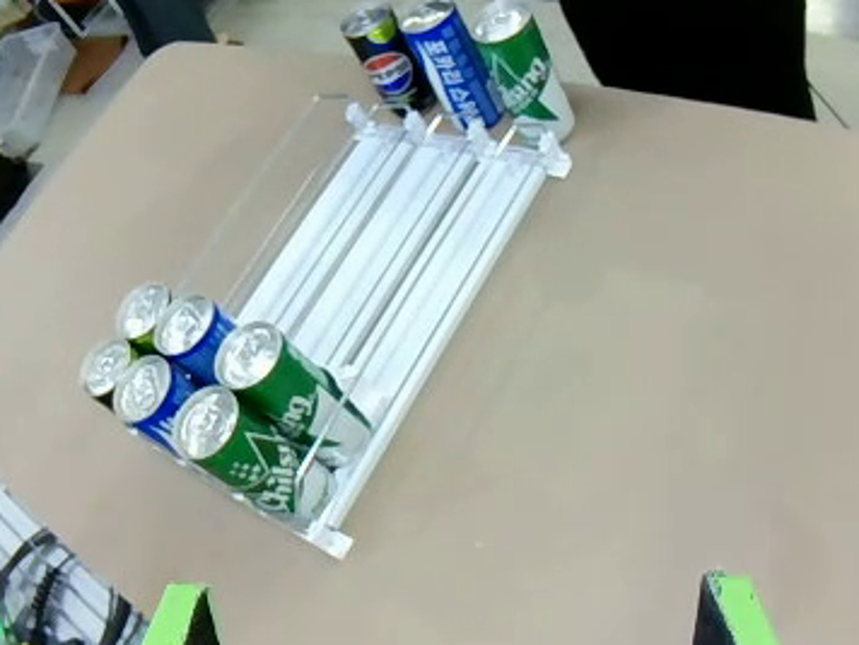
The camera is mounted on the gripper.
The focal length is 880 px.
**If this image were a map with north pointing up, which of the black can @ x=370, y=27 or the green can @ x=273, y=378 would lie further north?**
The black can.

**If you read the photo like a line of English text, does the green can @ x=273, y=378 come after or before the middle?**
Before.

